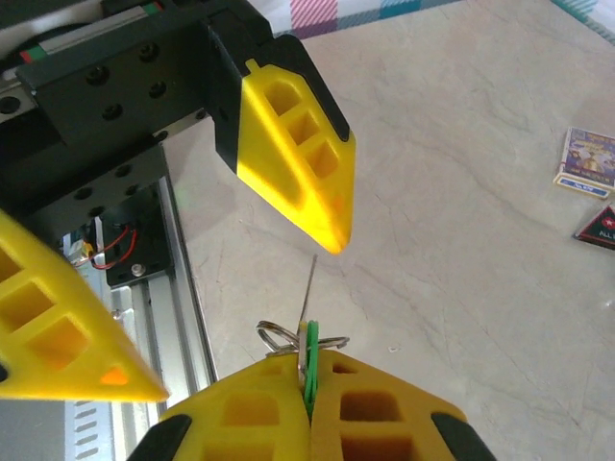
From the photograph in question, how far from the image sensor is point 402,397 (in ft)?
0.224

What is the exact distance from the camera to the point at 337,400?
6.9cm

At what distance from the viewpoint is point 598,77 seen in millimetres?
550

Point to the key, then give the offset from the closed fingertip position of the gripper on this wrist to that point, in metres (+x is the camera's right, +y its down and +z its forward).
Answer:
(309, 344), offset (0.000, -0.011, -0.013)

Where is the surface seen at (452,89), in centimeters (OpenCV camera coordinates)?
(21.8, -20.8, 54.9)

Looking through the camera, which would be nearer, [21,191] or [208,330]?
[21,191]

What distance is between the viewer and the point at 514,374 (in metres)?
0.340

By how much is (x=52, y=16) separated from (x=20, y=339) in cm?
9.5

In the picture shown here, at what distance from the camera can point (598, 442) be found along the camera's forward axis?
12.19 inches

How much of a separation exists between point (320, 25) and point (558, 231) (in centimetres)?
52.8

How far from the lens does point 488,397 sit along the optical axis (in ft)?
1.085

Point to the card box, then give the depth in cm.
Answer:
[588,157], 44.9 cm

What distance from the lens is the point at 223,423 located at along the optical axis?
64mm

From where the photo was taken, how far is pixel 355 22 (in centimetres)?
70.7

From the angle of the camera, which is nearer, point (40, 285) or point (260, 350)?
point (40, 285)

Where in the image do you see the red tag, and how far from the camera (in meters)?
(601,227), 0.409 meters

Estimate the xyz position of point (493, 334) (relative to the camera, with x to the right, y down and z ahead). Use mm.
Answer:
(182, 99, 359)

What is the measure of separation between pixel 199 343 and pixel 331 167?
295 millimetres

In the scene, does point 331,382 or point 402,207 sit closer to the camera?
point 331,382

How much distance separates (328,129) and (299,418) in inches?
3.53
